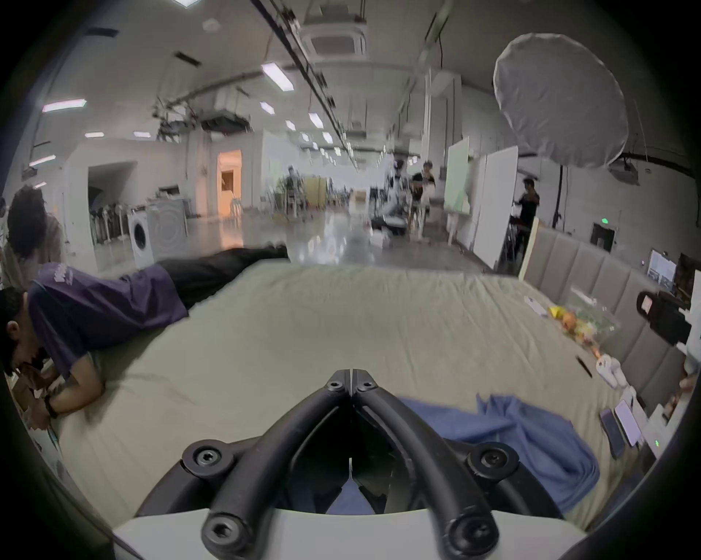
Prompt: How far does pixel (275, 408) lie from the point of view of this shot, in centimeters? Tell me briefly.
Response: From the lens, pixel (275, 408) is about 30.7 cm away.

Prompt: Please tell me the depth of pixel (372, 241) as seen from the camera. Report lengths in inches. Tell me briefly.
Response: The z-distance from the camera to pixel (372, 241) is 130.7 in.

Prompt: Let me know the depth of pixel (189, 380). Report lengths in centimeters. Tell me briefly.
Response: In this image, the depth of pixel (189, 380) is roughly 31.4 cm.

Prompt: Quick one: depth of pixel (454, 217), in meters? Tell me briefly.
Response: Looking through the camera, pixel (454, 217) is about 3.857 m away.

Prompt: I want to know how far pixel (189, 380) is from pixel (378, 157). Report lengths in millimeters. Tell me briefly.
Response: Pixel (189, 380) and pixel (378, 157) sit about 7684 mm from each other.

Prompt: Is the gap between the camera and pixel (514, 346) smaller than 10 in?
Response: nope

